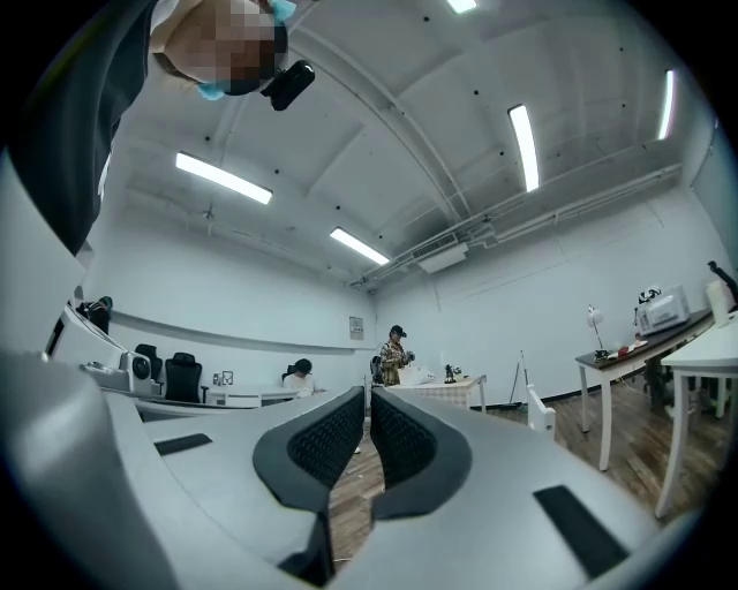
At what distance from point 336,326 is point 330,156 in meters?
3.06

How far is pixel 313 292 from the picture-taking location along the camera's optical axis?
11.445 ft

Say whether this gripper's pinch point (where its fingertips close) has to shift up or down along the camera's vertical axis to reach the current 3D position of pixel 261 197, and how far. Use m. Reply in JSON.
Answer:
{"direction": "up", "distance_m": 1.249}

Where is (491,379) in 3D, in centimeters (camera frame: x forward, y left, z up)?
(247.8, -213.7, -139.3)

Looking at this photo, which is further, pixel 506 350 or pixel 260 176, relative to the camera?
pixel 506 350

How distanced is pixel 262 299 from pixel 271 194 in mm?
1729

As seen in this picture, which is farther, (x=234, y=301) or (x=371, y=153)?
(x=234, y=301)

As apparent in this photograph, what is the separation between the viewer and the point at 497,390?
2359mm

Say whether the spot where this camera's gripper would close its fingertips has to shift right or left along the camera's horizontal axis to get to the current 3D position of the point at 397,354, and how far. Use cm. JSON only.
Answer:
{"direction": "right", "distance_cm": 41.6}

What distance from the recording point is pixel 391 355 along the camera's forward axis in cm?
237.5

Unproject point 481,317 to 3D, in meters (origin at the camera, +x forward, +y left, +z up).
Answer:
(2.876, -2.092, -0.335)

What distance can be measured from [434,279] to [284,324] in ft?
10.52

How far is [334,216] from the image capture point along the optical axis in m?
2.63

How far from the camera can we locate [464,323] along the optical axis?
3.08 m

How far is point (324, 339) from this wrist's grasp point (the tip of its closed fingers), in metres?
3.47

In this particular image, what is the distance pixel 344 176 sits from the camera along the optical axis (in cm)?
216.0

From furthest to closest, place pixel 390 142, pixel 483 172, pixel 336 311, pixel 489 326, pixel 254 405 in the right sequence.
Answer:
pixel 336 311, pixel 489 326, pixel 483 172, pixel 390 142, pixel 254 405

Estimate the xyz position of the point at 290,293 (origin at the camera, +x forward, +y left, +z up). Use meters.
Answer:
(3.100, 1.474, 0.115)

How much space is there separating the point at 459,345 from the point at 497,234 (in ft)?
6.95

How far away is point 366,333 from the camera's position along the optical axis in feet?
13.92

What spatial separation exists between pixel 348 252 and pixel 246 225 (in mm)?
2012

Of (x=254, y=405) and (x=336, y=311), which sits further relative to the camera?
(x=336, y=311)

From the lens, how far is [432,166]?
210.9cm

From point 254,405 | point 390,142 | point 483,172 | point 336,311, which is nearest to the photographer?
point 254,405

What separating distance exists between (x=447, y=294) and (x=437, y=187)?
2.08m

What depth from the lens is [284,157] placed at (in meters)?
1.75

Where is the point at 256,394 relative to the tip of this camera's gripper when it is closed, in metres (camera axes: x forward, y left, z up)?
(1.357, 1.135, -0.922)
